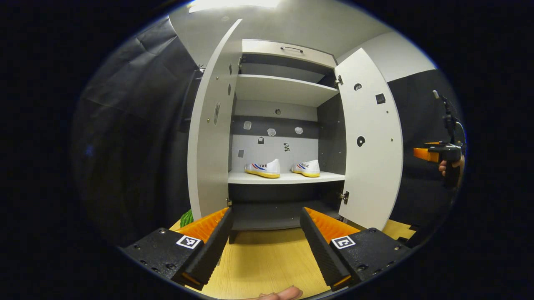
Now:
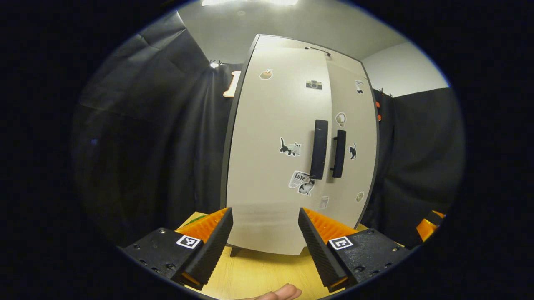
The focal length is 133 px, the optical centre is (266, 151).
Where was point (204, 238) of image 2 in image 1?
on the gripper
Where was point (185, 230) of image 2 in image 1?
on the gripper
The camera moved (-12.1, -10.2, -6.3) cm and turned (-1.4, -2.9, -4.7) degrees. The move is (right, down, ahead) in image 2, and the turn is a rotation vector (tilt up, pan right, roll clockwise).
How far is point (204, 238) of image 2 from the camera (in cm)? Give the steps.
In image 1: it moves with the camera, so can't triangulate
Depth by eye ≈ 7.9 cm
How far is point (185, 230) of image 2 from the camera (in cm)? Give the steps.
In image 1: it moves with the camera, so can't triangulate
Depth by eye ≈ 8.1 cm
